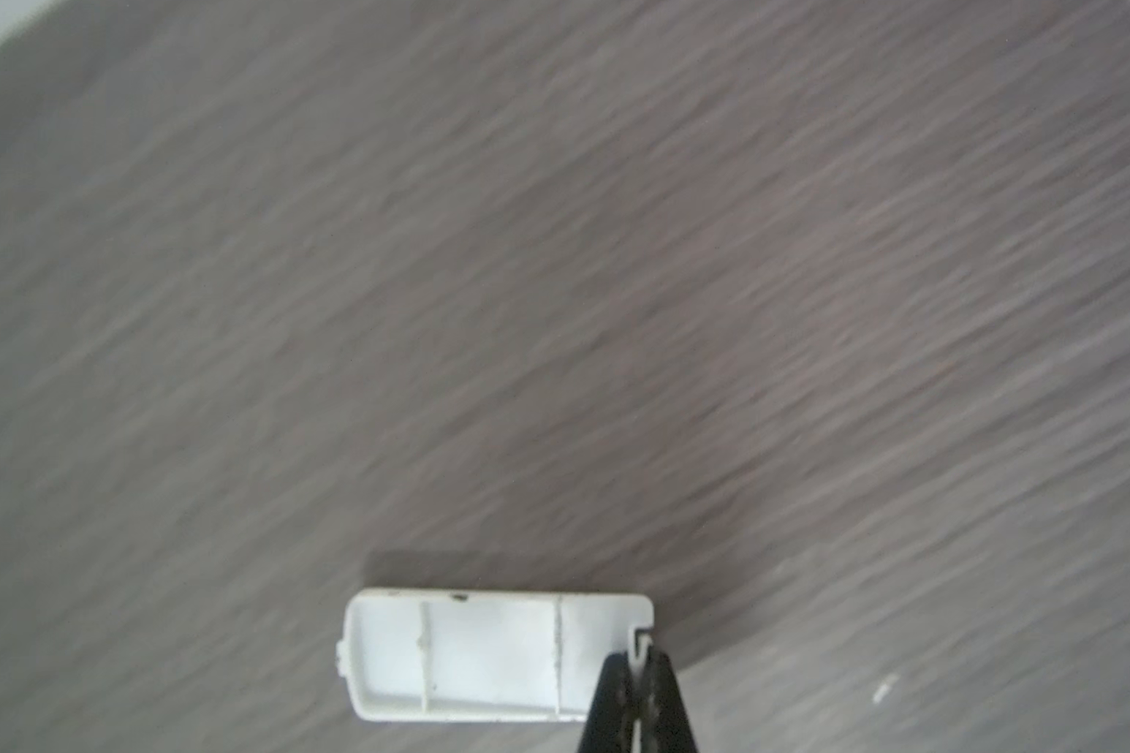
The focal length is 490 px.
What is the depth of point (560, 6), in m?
0.09
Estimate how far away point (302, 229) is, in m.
0.10
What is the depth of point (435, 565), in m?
0.10
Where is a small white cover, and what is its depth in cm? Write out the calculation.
Position in the image: (441, 656)
Opposite edges: (492, 721), (495, 591)
Span in pixels = sqrt((495 - 492)**2 + (721 - 591)**2) = 130 px
Physical span ~ 2.6 cm
Distance from the camera = focal length * physical span / span in pixels = 490 * 2.6 / 130 = 9.8 cm
